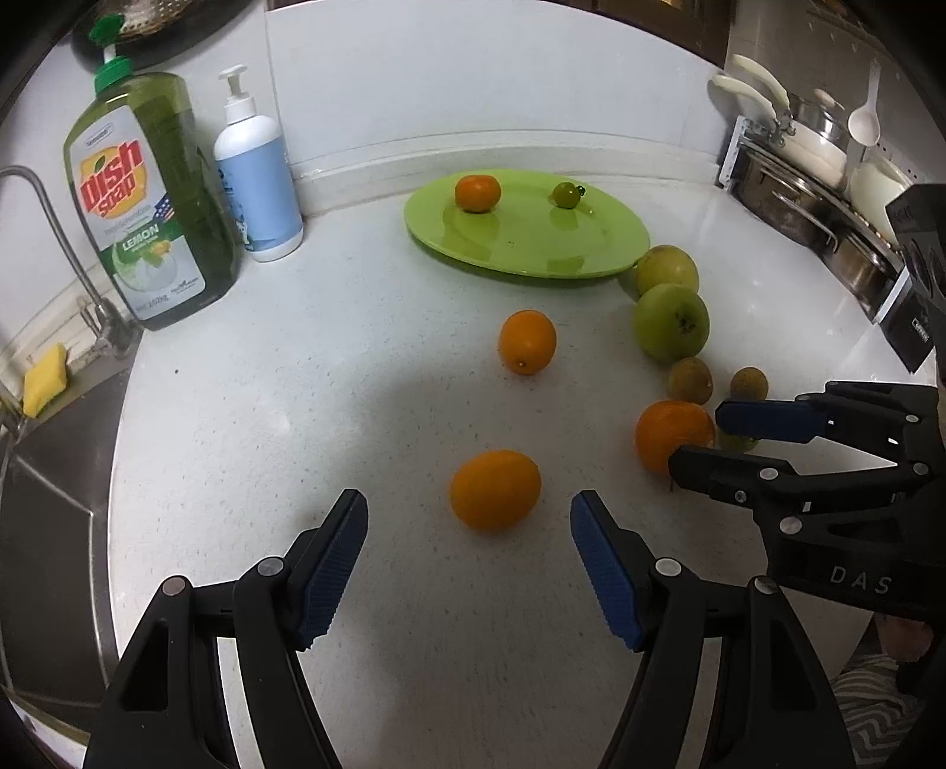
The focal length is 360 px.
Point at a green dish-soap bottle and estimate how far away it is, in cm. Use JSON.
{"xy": [175, 244], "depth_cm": 19.1}
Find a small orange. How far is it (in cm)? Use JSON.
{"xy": [527, 335], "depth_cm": 18.5}
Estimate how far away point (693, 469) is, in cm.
12.3
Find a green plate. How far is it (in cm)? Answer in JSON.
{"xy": [527, 236], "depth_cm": 28.8}
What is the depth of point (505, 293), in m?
0.247
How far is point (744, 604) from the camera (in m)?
0.056
